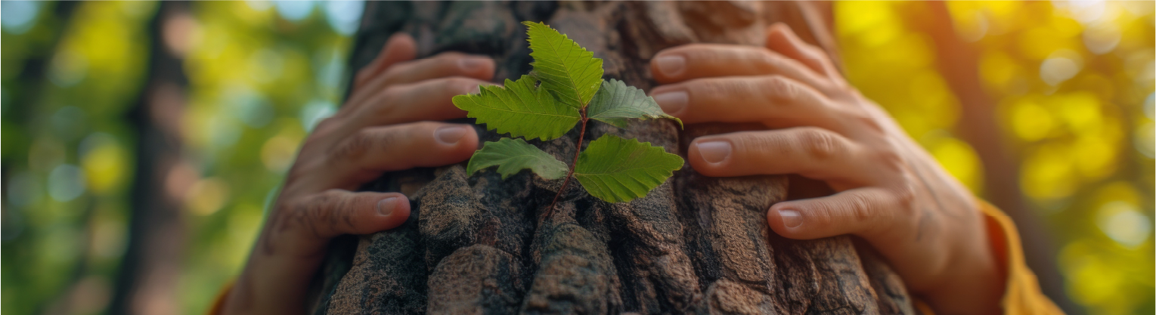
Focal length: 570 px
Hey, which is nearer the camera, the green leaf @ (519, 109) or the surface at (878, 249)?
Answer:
The green leaf @ (519, 109)
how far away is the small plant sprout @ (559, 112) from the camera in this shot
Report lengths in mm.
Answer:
246 millimetres
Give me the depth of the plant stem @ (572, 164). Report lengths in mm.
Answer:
258 millimetres
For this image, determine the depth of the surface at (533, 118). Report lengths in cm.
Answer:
25 centimetres
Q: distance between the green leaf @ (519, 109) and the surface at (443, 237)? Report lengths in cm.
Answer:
10 centimetres
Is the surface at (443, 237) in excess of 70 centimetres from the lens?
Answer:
Nope
